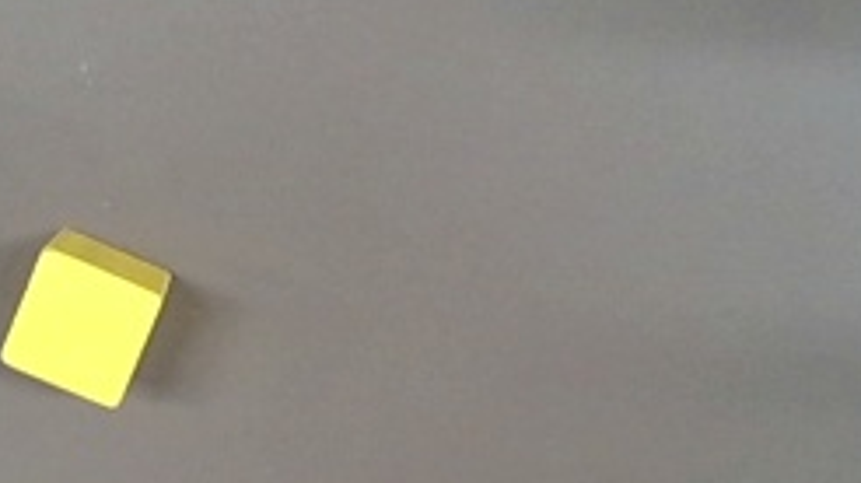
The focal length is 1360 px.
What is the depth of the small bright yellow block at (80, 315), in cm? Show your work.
Real size ≈ 4.9 cm
Edge pixels: (27, 293), (146, 344)
Size in the image = √((146 - 27)² + (344 - 293)²) = 129 px
Depth = focal length · real size / size in the image = 1360 · 4.9 / 129 = 51.7 cm
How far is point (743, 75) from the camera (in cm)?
53.8
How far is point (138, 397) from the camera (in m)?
0.574
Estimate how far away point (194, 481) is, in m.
0.581
